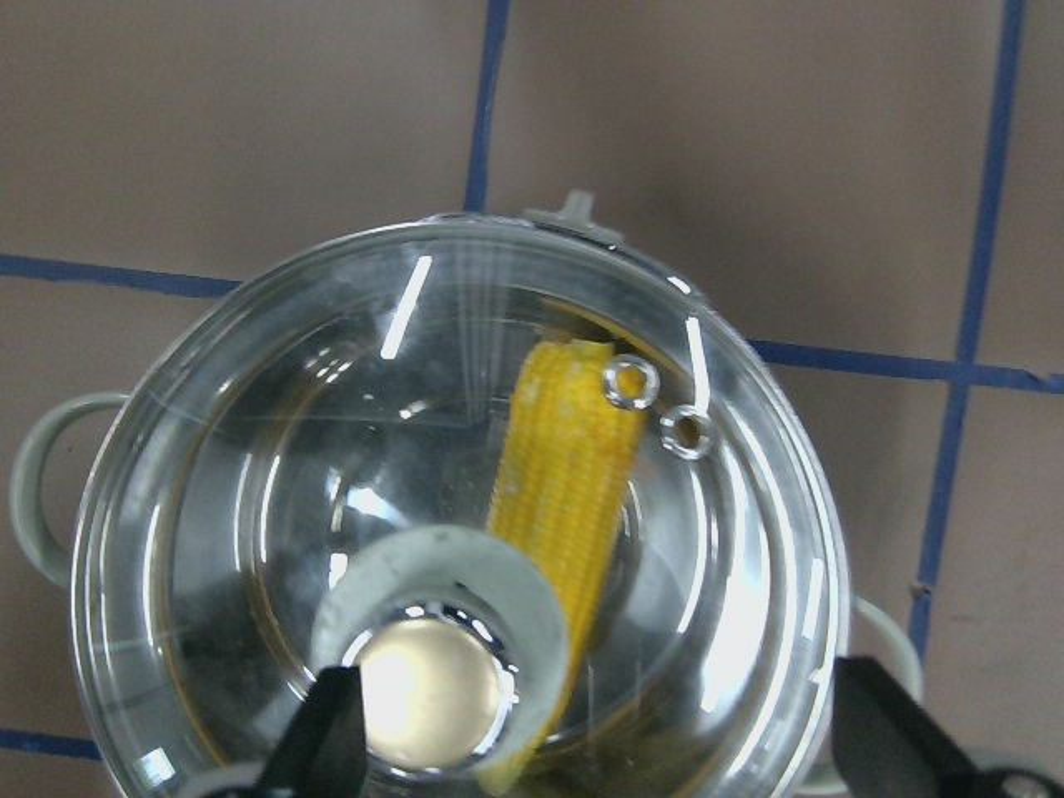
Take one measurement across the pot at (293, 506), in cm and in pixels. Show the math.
Real size ≈ 27.3 cm
Opposite edges: (12, 495), (830, 495)
Apparent size = 830 - 12 = 818 px
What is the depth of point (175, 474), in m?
0.264
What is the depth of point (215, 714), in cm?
27.2
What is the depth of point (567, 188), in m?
0.357
